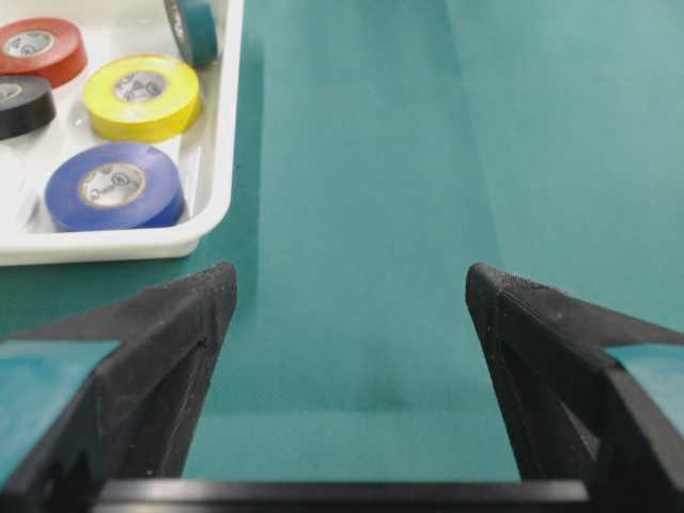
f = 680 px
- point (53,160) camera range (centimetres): 43.1
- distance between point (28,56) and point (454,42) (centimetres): 31.2
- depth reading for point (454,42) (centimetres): 52.3
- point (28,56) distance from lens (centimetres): 47.5
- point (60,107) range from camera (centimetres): 46.8
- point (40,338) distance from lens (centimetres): 10.8
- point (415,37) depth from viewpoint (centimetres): 52.7
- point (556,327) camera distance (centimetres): 11.1
